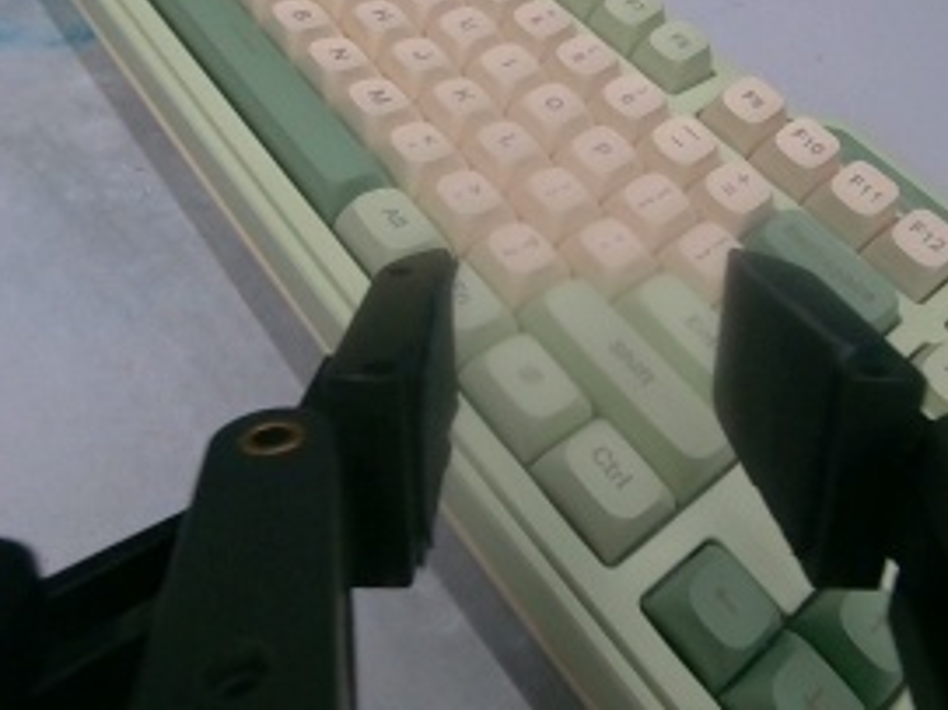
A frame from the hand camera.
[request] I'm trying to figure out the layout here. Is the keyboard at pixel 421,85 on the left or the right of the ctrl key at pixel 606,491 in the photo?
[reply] left
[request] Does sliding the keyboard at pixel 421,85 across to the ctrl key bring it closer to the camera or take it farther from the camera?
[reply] closer
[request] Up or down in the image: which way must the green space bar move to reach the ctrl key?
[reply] down
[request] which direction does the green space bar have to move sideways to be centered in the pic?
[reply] right
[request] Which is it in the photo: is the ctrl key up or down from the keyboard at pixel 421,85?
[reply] down
